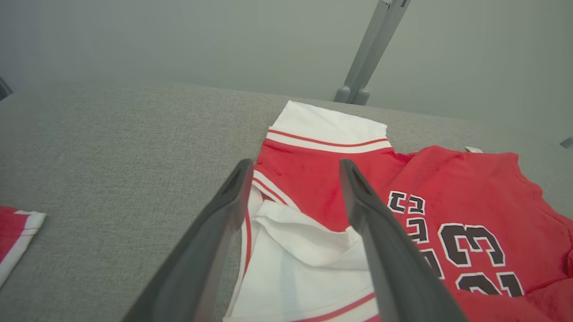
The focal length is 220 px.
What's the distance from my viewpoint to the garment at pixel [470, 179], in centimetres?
27.3 cm
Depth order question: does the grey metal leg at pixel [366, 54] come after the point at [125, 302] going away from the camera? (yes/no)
Yes
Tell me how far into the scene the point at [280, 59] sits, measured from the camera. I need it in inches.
22.7 in
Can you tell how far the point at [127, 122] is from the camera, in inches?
9.9 in
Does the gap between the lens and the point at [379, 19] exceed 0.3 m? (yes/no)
Yes
